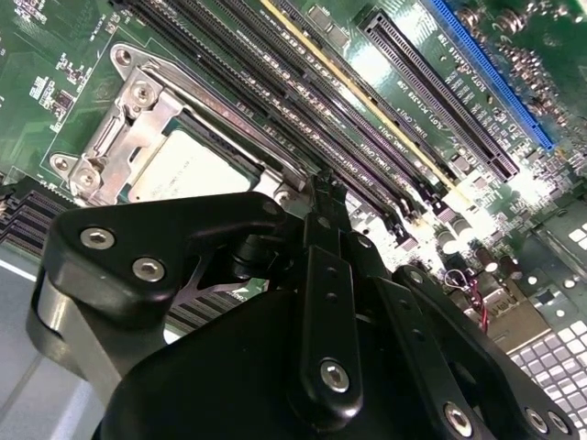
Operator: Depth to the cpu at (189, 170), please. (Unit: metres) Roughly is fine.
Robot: 0.15 meters or so.
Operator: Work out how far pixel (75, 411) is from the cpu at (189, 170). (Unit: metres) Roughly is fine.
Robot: Roughly 0.12 meters.
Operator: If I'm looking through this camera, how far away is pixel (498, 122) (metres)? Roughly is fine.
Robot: Close to 0.15 meters.
